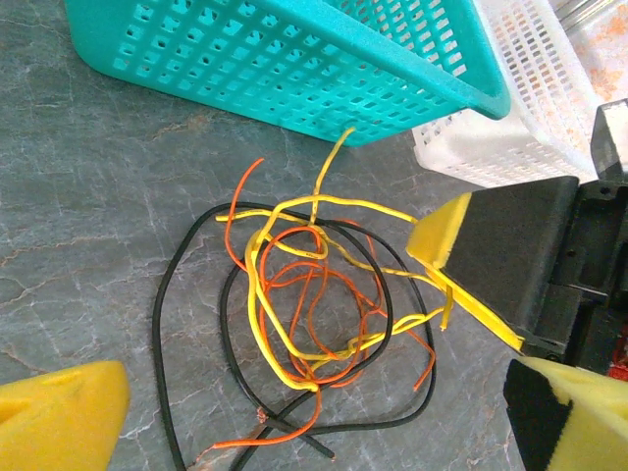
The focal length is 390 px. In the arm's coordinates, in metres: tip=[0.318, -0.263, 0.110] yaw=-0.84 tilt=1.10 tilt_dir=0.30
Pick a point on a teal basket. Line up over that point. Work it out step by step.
Teal basket: pixel (315, 68)
Spot straight below the gripper: (173, 405)
Error right in the picture ≈ 0.019 m
Error up in the picture ≈ 0.147 m
Picture right, in the arm's axes = (cos(yaw), sin(yaw)) = (cos(-0.84), sin(-0.84)) = (0.667, -0.745)
Picture up, in the arm's axes = (-sin(yaw), cos(yaw)) = (0.745, 0.667)
Move = error right * picture right + error up * picture up = 0.019 * (0.667, -0.745) + 0.147 * (0.745, 0.667) = (0.122, 0.084) m
Goal = tip + move = (0.318, -0.263) + (0.122, 0.084) = (0.440, -0.179) m
Length of the move = sqrt(0.122^2 + 0.084^2) = 0.148 m
Lined up to begin with (within 0.02 m)? 0.148 >= 0.02, so no
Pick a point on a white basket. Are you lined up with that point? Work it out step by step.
White basket: pixel (540, 141)
Spot straight below the gripper: (173, 405)
Error right in the picture ≈ 0.184 m
Error up in the picture ≈ 0.163 m
Picture right, in the arm's axes = (cos(yaw), sin(yaw)) = (cos(-0.84), sin(-0.84)) = (0.667, -0.745)
Picture up, in the arm's axes = (-sin(yaw), cos(yaw)) = (0.745, 0.667)
Move = error right * picture right + error up * picture up = 0.184 * (0.667, -0.745) + 0.163 * (0.745, 0.667) = (0.244, -0.028) m
Goal = tip + move = (0.318, -0.263) + (0.244, -0.028) = (0.562, -0.291) m
Length of the move = sqrt(0.244^2 + (-0.028)^2) = 0.246 m
Lined up (within 0.02 m)? 0.246 >= 0.02, so no
